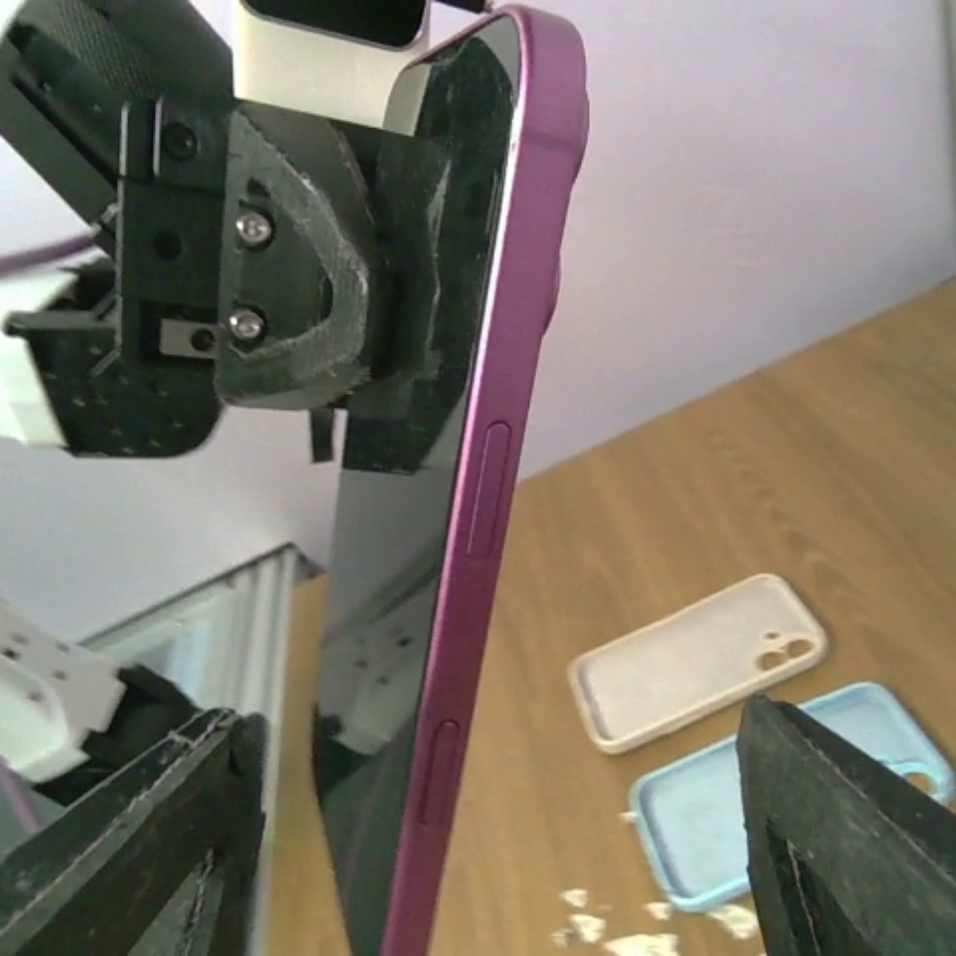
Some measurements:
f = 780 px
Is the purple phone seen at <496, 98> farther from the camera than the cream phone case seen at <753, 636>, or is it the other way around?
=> The cream phone case
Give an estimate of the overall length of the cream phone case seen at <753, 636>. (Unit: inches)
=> 6.1in
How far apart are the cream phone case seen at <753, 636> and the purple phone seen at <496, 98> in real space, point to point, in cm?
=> 44.9cm
